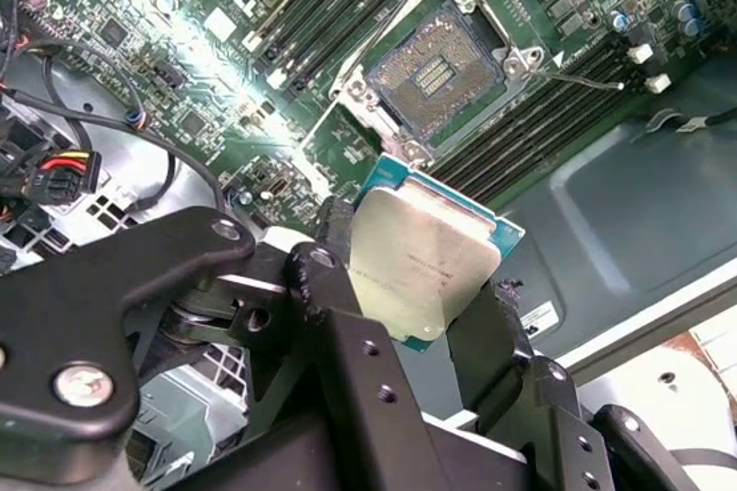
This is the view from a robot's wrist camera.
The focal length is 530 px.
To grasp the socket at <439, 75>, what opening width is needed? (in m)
0.059 meters
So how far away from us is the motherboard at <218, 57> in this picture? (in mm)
285 millimeters
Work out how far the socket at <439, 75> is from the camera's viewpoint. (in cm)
28.6 centimeters
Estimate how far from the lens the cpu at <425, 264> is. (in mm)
148 millimeters
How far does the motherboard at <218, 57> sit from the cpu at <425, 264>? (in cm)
20.8 centimeters
